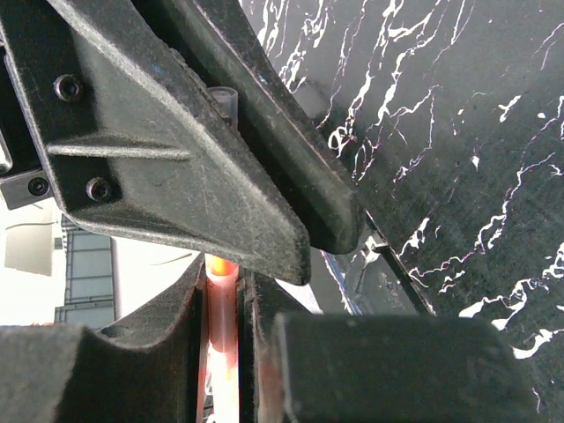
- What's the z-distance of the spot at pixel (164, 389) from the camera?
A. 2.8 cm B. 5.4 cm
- B. 5.4 cm
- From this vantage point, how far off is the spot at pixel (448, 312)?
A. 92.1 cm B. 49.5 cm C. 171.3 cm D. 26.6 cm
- D. 26.6 cm
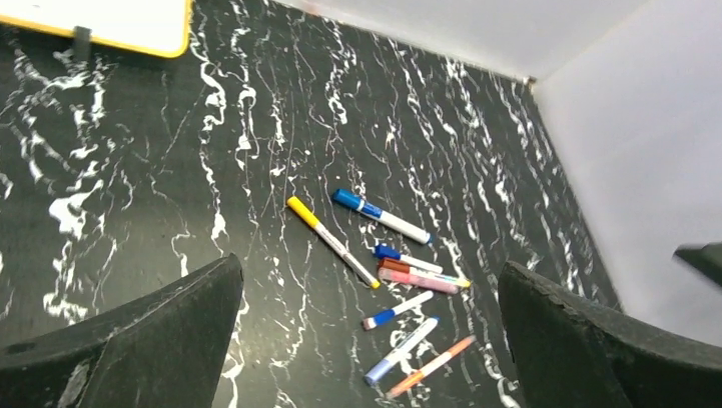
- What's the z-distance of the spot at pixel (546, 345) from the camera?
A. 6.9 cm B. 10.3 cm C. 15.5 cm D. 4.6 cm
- B. 10.3 cm
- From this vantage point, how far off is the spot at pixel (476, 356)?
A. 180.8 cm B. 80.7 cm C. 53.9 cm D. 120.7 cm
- C. 53.9 cm
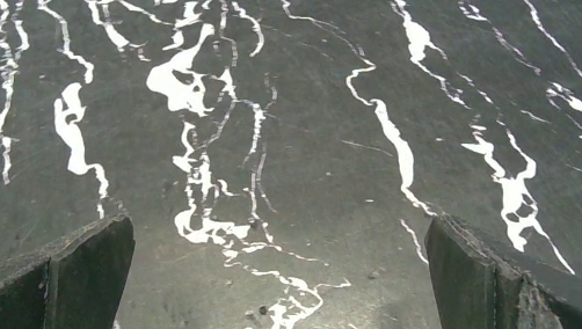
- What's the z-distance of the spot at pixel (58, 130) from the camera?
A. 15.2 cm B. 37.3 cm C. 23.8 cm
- C. 23.8 cm
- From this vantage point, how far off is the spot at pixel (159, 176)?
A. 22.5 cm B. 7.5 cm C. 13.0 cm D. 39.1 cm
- A. 22.5 cm
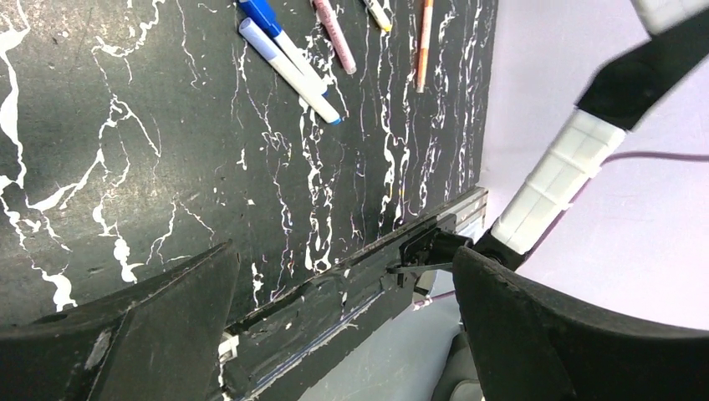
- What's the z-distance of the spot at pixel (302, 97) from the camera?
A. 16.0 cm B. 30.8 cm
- B. 30.8 cm
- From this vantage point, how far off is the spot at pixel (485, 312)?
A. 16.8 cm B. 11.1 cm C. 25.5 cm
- B. 11.1 cm
